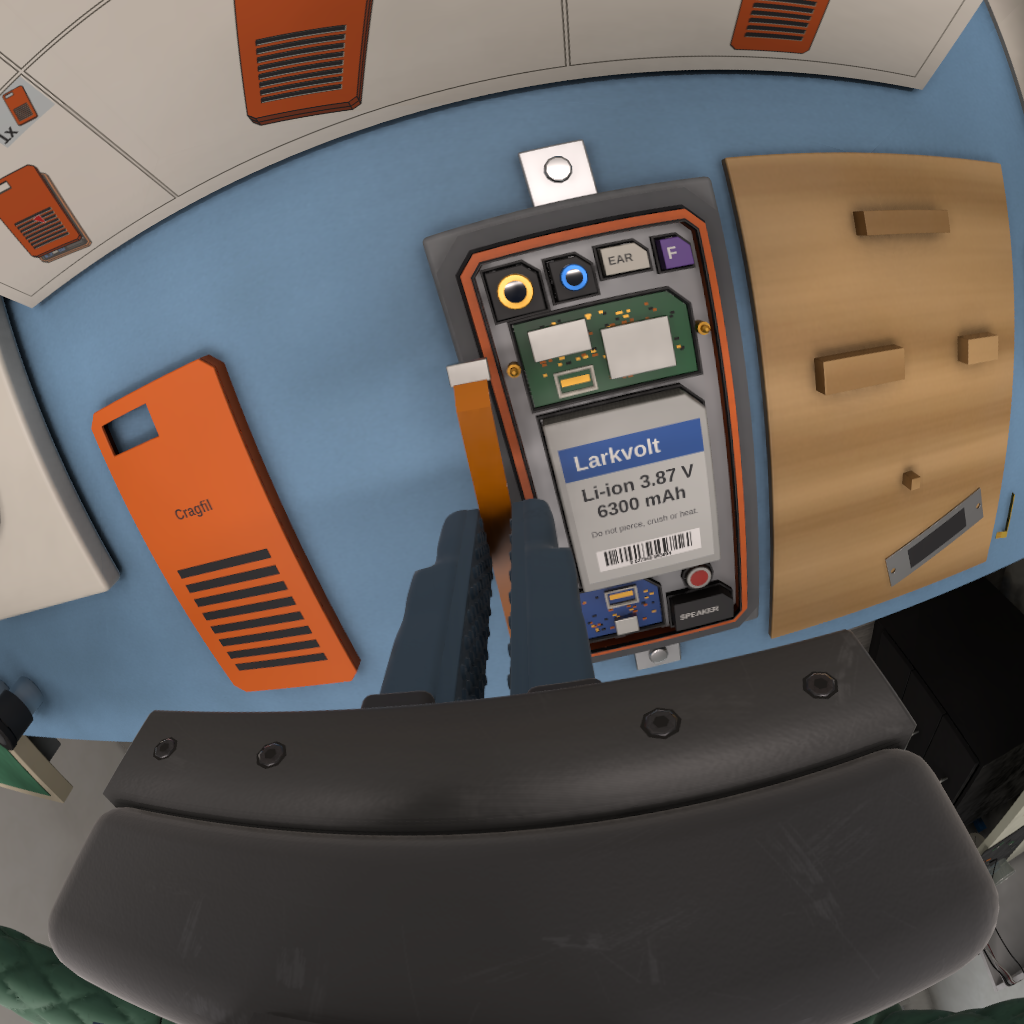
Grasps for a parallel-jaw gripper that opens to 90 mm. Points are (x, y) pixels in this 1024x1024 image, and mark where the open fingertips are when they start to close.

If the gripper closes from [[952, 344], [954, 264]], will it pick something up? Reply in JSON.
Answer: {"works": false, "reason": "slips"}

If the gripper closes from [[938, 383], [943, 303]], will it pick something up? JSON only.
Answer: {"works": false, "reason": "misses"}

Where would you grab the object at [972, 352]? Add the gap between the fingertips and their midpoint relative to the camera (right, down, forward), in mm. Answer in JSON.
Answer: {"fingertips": [[973, 310], [973, 381]], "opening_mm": 35, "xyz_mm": [218, -78, 171]}

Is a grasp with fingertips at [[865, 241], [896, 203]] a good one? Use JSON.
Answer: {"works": false, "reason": "too_narrow"}

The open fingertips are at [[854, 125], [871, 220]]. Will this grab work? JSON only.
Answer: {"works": false, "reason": "finger_hits_object"}

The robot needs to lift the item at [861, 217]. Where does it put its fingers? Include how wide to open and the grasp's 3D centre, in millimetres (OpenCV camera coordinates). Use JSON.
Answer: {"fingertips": [[893, 183], [905, 259]], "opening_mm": 33, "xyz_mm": [159, -119, 150]}

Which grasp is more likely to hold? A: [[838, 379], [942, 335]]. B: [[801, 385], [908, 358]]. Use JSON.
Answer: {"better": "B", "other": "finger_hits_object"}

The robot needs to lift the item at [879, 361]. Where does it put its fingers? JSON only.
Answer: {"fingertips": [[855, 323], [859, 409]]}

